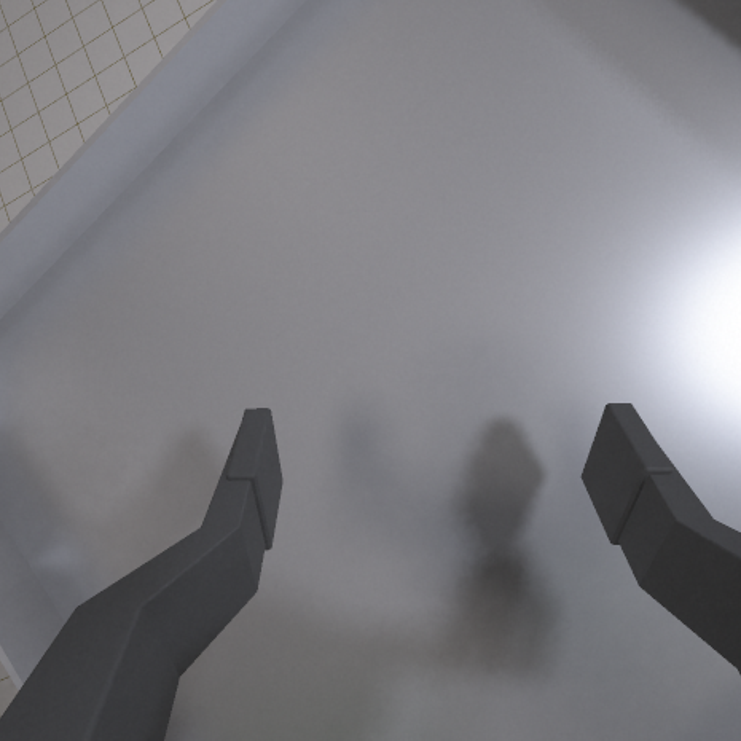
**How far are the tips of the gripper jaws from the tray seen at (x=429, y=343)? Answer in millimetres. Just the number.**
41

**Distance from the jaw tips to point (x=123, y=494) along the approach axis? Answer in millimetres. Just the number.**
27

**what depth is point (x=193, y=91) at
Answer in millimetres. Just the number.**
161

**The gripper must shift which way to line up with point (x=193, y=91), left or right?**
left

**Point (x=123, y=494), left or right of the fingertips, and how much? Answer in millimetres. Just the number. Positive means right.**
-95

